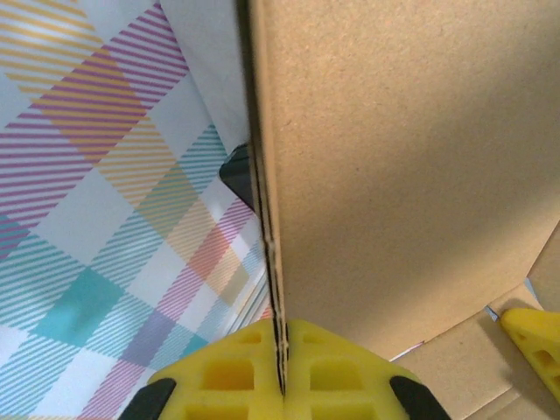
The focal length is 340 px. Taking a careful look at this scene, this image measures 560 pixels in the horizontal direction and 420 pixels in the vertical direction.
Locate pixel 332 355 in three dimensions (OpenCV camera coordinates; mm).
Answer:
(12, 30, 72)

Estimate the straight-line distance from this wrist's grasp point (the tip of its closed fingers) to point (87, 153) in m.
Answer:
0.344

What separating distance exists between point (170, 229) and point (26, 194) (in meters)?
0.216

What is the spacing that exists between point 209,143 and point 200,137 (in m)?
0.024

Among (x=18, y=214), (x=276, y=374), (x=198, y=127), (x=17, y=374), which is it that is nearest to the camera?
(x=276, y=374)

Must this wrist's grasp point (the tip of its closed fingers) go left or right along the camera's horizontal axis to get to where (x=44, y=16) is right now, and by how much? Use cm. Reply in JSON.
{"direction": "left", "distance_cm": 19.2}

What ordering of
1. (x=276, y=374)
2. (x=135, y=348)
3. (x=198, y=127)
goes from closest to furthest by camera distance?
1. (x=276, y=374)
2. (x=198, y=127)
3. (x=135, y=348)

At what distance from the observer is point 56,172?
0.336m

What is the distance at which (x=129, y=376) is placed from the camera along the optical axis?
56.2 cm

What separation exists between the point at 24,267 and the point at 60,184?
9.1 cm

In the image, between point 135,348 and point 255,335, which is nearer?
point 255,335

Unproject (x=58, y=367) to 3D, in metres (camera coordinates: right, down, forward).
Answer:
(-0.272, 0.196, 0.425)

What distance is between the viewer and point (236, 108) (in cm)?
43.9

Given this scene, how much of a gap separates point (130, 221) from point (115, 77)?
0.179 m

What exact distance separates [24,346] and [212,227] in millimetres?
313

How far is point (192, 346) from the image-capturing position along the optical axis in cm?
71.6

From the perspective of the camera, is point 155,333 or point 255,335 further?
point 155,333

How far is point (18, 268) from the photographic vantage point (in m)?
0.339

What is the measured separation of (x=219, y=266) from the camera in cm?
68.7

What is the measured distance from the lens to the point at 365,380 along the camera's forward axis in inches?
2.55

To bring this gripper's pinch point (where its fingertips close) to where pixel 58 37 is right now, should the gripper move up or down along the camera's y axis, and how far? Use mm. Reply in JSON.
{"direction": "up", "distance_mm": 186}

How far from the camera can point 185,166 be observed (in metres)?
0.494

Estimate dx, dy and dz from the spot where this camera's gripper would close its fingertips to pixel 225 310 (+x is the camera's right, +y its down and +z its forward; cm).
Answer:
(-11.7, 19.2, 69.3)

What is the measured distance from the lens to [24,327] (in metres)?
0.368

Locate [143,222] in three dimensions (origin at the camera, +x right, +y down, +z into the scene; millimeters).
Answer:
(-179, 16, 465)

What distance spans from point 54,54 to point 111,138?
9.8cm
